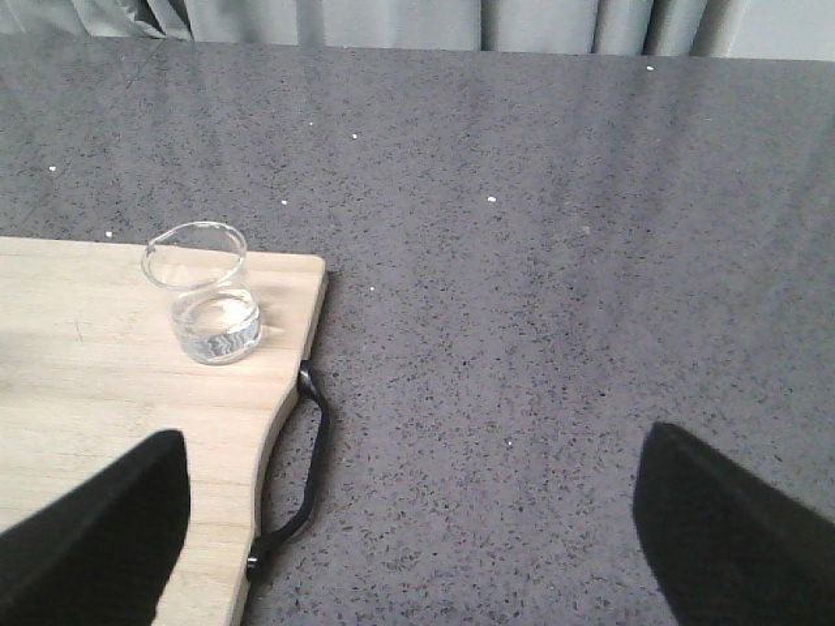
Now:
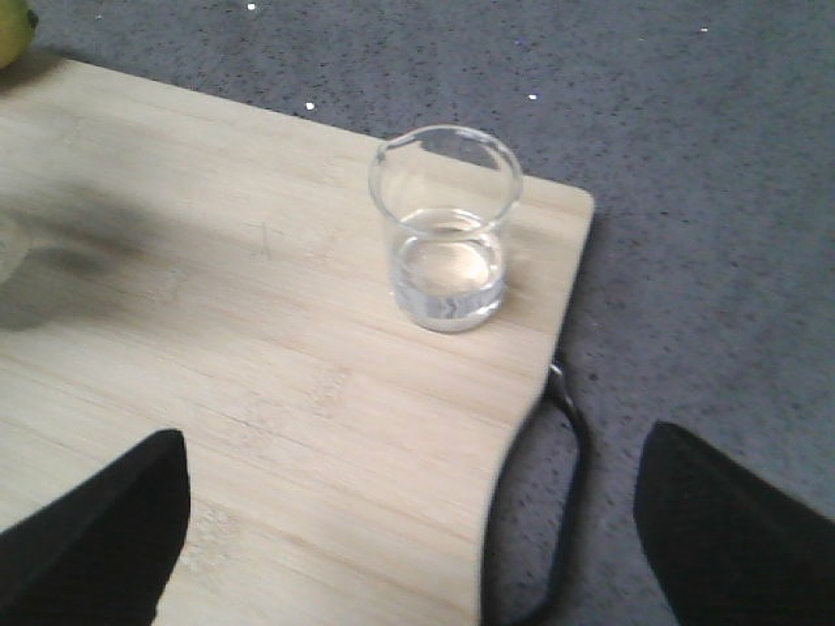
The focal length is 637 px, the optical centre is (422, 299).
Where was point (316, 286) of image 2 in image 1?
[122, 354]
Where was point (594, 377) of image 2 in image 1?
[336, 375]
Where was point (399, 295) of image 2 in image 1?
[182, 343]
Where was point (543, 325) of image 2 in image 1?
[292, 345]
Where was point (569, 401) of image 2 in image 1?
[314, 389]
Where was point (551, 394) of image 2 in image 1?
[302, 389]
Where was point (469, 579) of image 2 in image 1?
[246, 507]
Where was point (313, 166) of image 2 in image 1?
[113, 274]
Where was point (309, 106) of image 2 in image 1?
[108, 234]
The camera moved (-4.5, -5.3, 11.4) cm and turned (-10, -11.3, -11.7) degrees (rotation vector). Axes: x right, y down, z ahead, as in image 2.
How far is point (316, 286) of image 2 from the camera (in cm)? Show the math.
Match in image 1: (122, 354)
Lens distortion: small
Without the rotation = (122, 354) rotated by (10, 11.3, 11.7) degrees = (268, 197)
Shift in y = 197 − 286 = -89 px
Pixels from centre = 197 − 299 = -102 px
Depth = (focal length × move down − pixels from centre × move ahead) ÷ shift = (637 × (-5.3) − (-102) × 11.4) ÷ (-89) = (-3376.1 − (-1162.8)) ÷ (-89) = -2213.3 ÷ (-89) = 24.9 cm
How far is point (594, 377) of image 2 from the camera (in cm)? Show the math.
Match in image 1: (336, 375)
Lens distortion: small
Without the rotation = (336, 375) rotated by (10, 11.3, 11.7) degrees = (460, 258)
Shift in x = 460 − 594 = -134 px
Pixels from centre = 460 − 422 = 38 px
Depth = (focal length × move right − pixels from centre × move ahead) ÷ shift = (637 × (-4.5) − 38 × 11.4) ÷ (-134) = (-2866.5 − 433.2) ÷ (-134) = -3299.7 ÷ (-134) = 24.6 cm
